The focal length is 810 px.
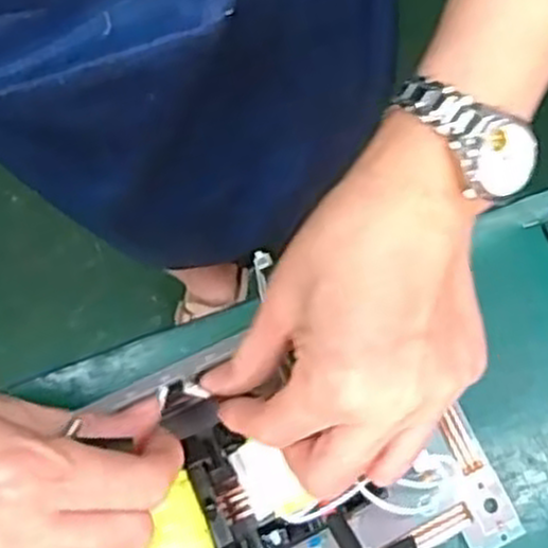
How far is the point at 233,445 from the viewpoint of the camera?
0.35m

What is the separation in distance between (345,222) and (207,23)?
29.1cm

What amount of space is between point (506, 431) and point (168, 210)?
0.50m

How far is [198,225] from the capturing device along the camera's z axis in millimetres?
850

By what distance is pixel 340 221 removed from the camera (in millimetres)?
287

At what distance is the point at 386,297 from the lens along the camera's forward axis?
27.8 centimetres

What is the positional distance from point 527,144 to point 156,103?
0.36m

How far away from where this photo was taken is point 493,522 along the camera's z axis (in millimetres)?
362

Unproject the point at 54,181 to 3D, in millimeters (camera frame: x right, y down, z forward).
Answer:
(-181, -80, 724)

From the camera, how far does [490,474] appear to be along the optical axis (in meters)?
0.37

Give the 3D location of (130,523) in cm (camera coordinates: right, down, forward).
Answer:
(-4.7, 8.5, 30.1)

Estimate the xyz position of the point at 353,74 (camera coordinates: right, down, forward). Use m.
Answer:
(0.074, -0.185, 0.741)

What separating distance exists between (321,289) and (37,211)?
1.11 m

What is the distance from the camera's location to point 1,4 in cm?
48.5

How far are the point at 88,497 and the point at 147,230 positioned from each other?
548 millimetres

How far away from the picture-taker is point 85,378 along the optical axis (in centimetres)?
40.3

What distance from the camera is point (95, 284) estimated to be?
127.2 cm

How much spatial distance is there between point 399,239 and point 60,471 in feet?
0.44
